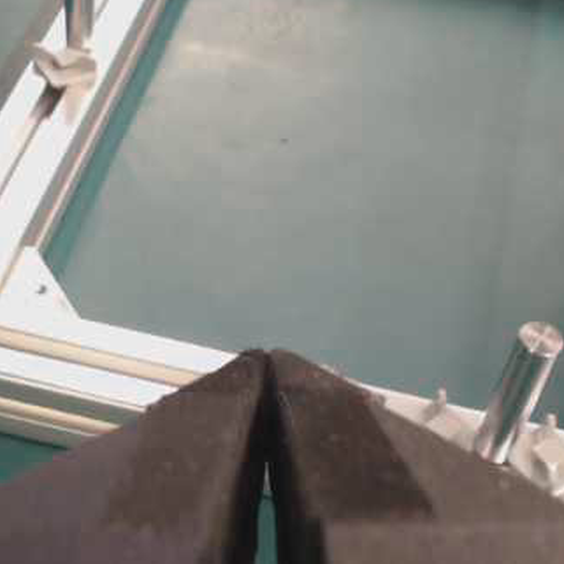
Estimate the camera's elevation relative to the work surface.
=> around 29.9 cm
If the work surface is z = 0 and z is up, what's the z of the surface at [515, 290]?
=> around 0.0 cm
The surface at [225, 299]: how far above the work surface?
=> around 0.0 cm
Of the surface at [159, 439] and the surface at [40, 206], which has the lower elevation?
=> the surface at [40, 206]
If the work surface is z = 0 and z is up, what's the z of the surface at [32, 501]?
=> around 23.4 cm
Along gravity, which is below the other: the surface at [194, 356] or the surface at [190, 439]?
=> the surface at [194, 356]
